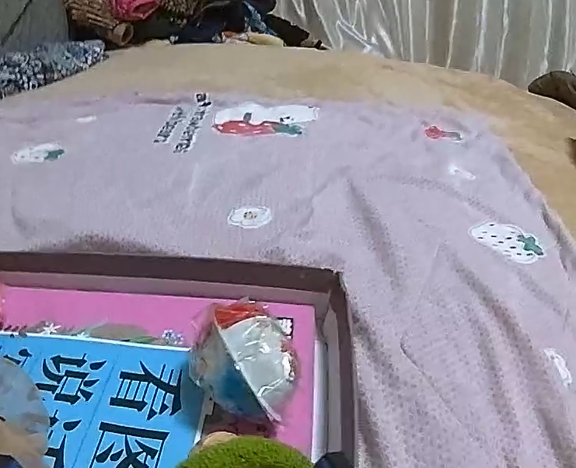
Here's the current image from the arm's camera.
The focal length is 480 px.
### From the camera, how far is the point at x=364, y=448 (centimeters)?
22.3 cm.

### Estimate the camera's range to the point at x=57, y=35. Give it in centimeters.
135.9 cm.

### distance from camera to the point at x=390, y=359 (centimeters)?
27.8 cm.

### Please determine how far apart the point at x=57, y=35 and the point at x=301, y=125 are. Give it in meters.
1.162 m.

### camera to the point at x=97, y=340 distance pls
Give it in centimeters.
27.4 cm.

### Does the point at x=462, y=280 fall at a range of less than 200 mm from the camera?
No.

